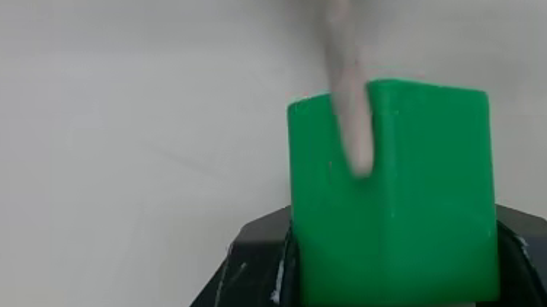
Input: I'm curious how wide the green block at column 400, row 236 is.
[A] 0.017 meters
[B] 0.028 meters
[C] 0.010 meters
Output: B
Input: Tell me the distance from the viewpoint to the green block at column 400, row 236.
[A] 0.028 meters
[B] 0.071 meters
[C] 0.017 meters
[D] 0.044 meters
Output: B
